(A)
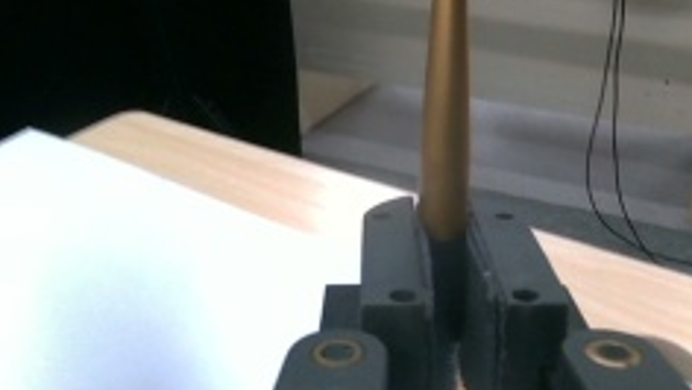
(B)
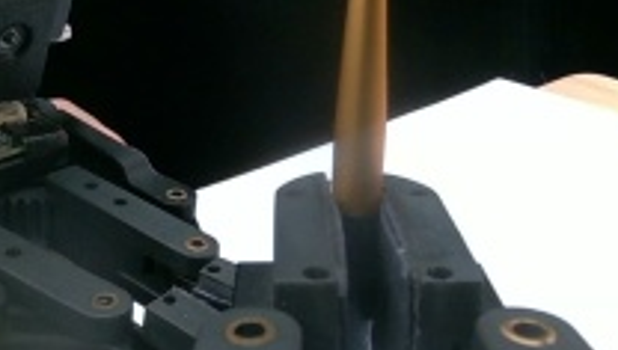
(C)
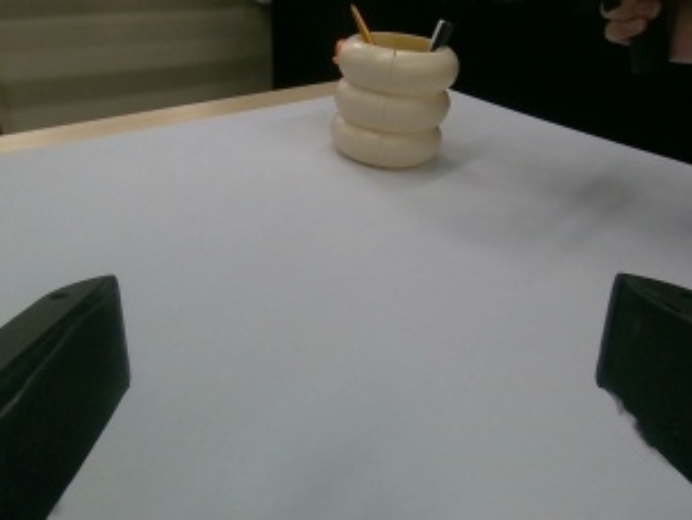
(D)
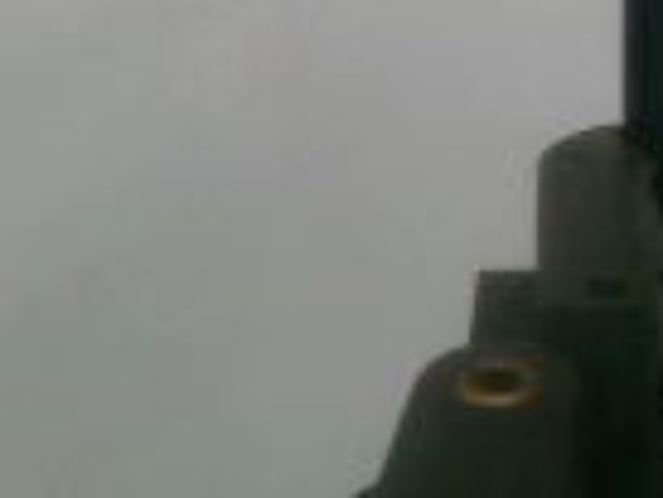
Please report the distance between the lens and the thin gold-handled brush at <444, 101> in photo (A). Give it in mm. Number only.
94
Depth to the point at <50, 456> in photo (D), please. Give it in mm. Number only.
204
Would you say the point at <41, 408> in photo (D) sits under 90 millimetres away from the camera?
no
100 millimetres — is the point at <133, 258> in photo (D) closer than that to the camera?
no
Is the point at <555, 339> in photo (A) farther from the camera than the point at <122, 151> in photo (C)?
no
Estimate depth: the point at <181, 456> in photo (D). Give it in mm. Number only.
203
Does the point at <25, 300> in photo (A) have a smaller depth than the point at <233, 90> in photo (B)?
yes
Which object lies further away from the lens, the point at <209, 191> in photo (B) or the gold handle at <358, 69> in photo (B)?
point at <209, 191> in photo (B)
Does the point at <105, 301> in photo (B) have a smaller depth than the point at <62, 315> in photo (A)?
yes
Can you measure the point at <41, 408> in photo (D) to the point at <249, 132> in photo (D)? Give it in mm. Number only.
69
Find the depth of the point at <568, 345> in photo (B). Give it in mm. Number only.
69
